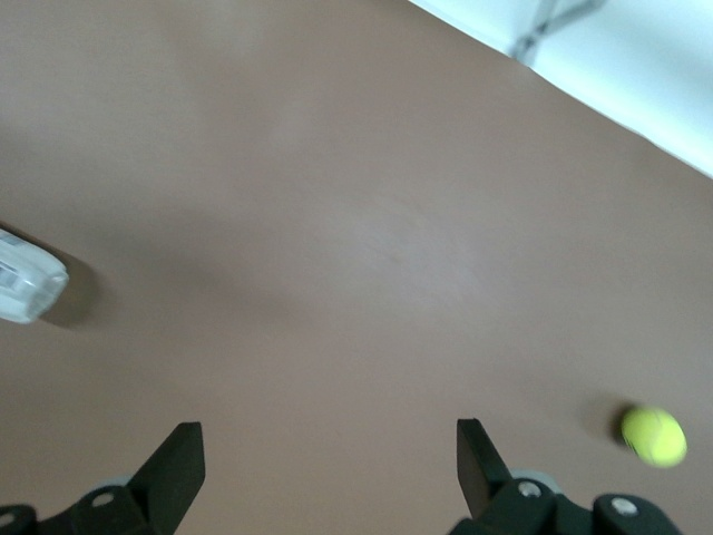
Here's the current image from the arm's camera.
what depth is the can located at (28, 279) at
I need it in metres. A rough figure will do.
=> 0.41
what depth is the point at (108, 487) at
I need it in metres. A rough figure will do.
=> 0.11
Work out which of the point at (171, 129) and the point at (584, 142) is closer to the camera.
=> point at (171, 129)
